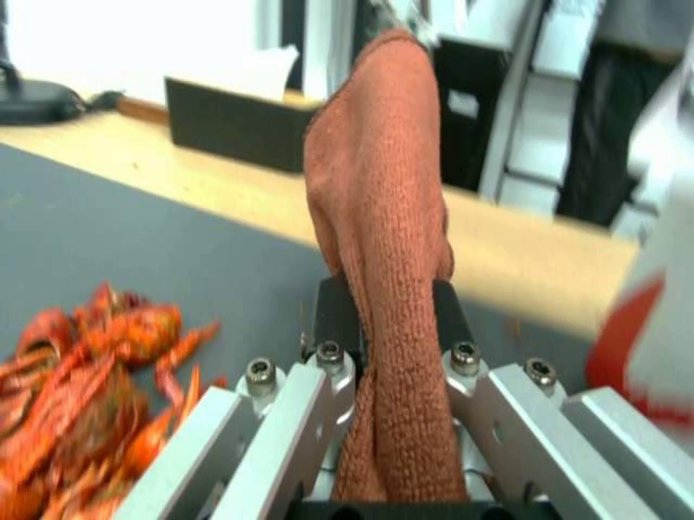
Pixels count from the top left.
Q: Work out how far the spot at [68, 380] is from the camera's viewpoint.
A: 19.6 cm.
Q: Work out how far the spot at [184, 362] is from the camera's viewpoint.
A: 25.0 cm.
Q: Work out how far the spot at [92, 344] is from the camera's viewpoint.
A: 21.6 cm.
